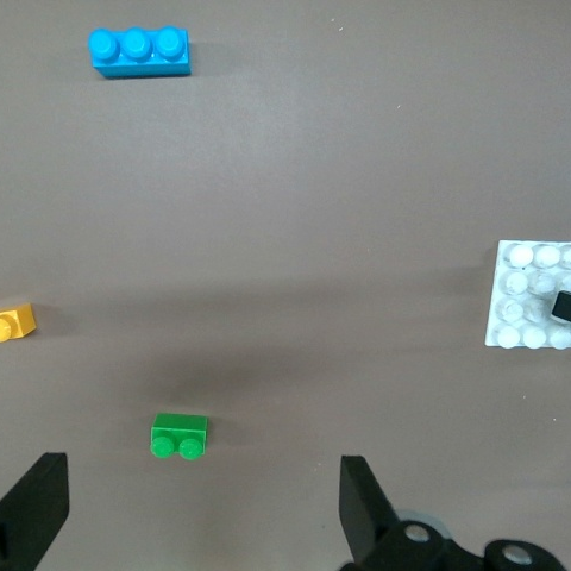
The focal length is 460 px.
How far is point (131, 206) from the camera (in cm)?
51.3
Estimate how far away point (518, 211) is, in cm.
52.5
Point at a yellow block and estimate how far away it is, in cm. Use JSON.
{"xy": [0, 326], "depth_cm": 48.5}
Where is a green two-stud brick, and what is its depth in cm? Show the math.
Position in the image: (177, 433)
Edge pixels: (151, 434), (206, 438)
Apparent size = sqrt((206 - 151)**2 + (438 - 434)**2) = 55 px
Actual size ~ 6.4 cm
Depth = focal length * actual size / apparent size = 460 * 6.4 / 55 = 53.5 cm
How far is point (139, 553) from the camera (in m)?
0.606
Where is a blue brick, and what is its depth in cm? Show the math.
Position in the image: (138, 52)
Edge pixels: (92, 53), (188, 50)
Apparent size = sqrt((188 - 92)**2 + (53 - 50)**2) = 96 px
Actual size ~ 9.1 cm
Depth = focal length * actual size / apparent size = 460 * 9.1 / 96 = 43.6 cm
